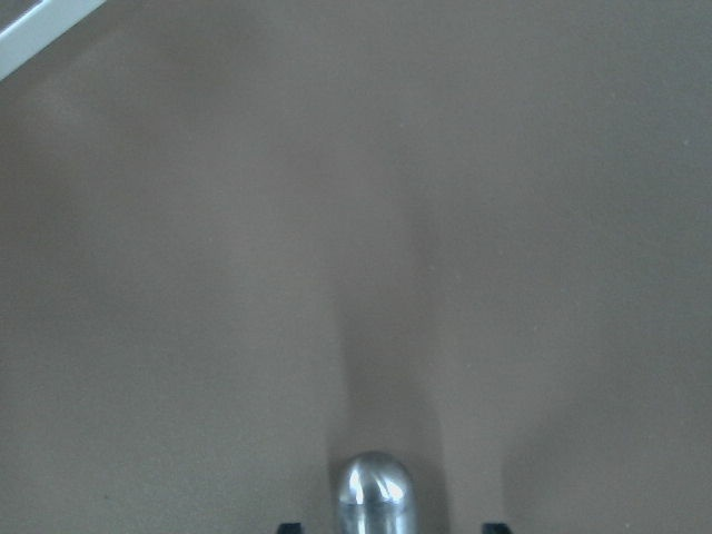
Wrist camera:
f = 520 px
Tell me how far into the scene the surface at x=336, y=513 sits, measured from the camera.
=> around 16.6cm
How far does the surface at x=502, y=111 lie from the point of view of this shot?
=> around 15.3cm
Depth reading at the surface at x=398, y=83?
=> around 15.4cm
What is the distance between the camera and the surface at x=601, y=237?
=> around 15.3cm
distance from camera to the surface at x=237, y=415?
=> around 16.7cm
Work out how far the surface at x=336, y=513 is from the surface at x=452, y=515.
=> around 3.7cm
